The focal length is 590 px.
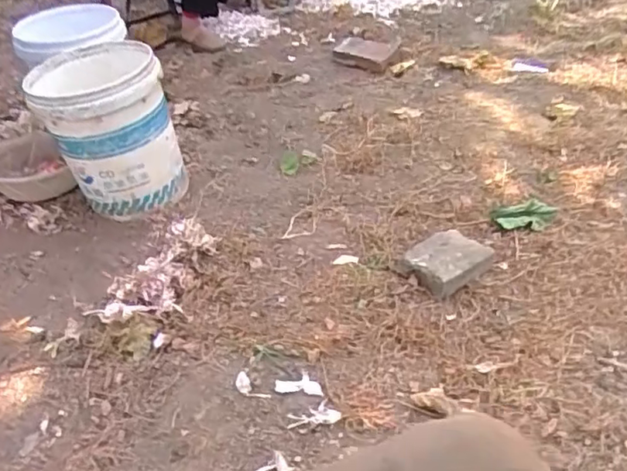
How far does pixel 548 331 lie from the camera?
1094 millimetres

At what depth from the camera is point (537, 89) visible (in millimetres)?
1815

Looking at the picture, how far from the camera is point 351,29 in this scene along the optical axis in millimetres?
2266

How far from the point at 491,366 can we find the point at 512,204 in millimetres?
479

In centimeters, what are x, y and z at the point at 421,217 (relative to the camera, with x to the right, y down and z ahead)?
(25.4, -4.3, 137.8)

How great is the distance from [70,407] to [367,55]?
1.49 metres

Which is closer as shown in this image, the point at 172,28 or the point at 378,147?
the point at 378,147

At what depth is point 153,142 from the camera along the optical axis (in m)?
1.36

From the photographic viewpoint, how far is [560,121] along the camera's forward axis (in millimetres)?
1656

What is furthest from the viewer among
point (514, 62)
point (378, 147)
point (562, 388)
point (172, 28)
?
point (172, 28)

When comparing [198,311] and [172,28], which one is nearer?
[198,311]

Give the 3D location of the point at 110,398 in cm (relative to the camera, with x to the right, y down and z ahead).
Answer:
(-37.3, 29.9, 107.6)

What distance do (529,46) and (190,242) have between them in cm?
148.0

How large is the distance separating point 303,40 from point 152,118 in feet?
3.80

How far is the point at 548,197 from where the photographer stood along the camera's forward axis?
1414 mm

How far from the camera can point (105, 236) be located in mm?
1463

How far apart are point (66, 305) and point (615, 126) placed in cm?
148.0

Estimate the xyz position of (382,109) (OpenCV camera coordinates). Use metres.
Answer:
(0.203, -0.373, 1.736)

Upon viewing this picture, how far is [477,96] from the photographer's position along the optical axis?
1759 millimetres

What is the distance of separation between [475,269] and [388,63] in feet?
3.48

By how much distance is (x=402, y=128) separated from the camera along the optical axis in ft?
5.39

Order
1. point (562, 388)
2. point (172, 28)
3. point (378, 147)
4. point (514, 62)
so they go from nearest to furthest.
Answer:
point (562, 388), point (378, 147), point (514, 62), point (172, 28)
